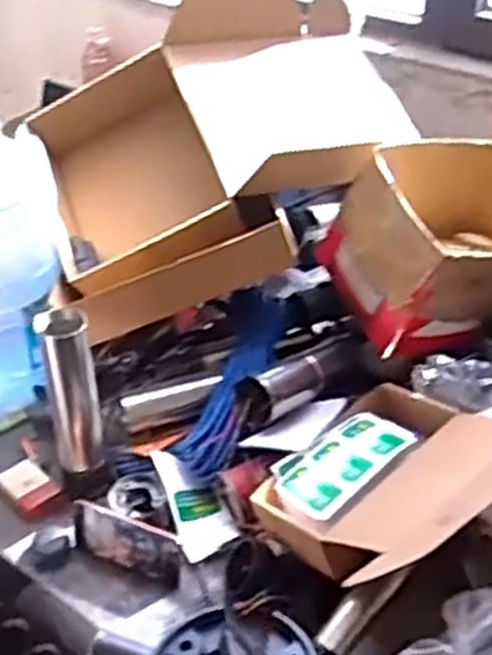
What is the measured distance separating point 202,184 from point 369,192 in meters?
0.342

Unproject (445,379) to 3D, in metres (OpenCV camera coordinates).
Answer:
(0.262, 0.069, 1.142)

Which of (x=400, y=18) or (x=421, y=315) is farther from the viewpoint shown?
(x=400, y=18)

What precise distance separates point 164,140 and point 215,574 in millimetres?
745

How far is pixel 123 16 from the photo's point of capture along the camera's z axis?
221.7 centimetres

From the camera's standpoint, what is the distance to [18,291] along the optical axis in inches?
53.20

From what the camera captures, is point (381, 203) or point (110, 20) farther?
point (110, 20)

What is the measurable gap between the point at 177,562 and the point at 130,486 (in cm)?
12.4

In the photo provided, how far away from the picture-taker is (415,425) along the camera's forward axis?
115.3 centimetres

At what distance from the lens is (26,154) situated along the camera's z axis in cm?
135.8

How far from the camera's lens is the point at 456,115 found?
5.569 feet

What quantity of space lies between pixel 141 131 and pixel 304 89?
0.286 metres

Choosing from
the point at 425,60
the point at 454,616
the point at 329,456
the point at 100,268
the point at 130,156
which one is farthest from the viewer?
the point at 425,60

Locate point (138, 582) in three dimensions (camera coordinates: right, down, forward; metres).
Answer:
(-0.141, 0.335, 1.126)

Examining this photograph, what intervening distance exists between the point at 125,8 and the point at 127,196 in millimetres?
887

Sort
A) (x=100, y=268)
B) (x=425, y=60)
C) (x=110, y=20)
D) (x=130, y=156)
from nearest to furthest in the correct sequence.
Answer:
(x=100, y=268), (x=130, y=156), (x=425, y=60), (x=110, y=20)

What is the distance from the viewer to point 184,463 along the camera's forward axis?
1215mm

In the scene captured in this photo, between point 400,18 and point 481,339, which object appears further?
point 400,18

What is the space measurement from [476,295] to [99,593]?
634mm

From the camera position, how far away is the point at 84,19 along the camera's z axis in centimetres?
229.7

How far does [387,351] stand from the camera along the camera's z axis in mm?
1258

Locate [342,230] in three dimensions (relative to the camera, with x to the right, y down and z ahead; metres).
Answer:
(0.145, -0.144, 1.313)

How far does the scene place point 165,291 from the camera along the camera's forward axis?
1.375 metres
